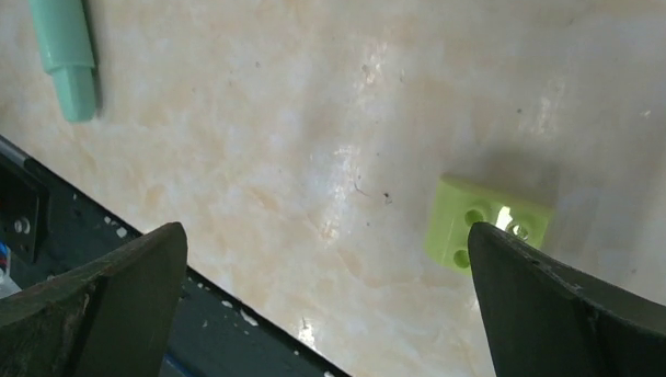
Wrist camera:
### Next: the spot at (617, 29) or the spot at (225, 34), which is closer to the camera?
the spot at (617, 29)

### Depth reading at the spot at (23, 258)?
0.408 m

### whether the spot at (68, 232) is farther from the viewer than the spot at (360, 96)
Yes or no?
yes

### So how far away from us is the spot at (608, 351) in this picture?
0.075 m

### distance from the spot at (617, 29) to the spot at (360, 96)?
0.106 m

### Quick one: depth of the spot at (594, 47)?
0.165 m

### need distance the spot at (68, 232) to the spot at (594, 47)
0.379 m

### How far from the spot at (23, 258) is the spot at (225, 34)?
0.290 m

